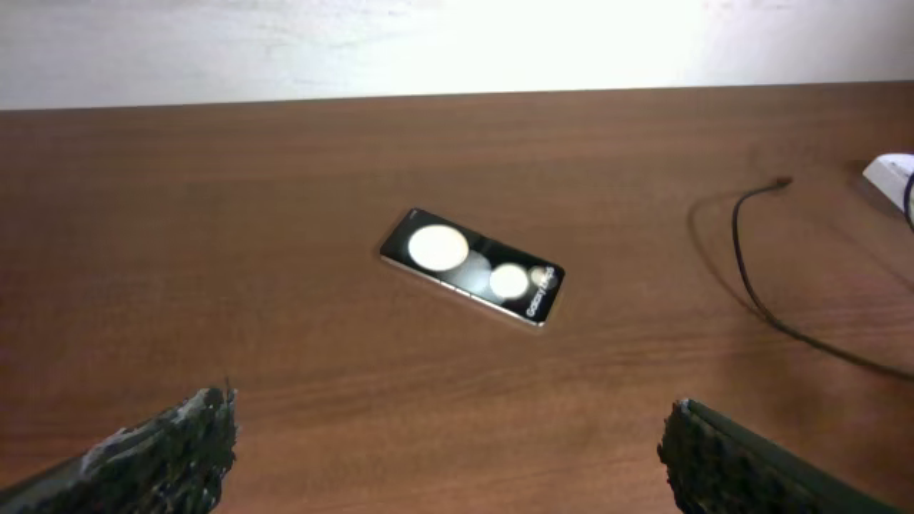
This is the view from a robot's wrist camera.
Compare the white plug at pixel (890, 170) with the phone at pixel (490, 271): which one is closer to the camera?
phone
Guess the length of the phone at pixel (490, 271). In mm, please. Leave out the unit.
166
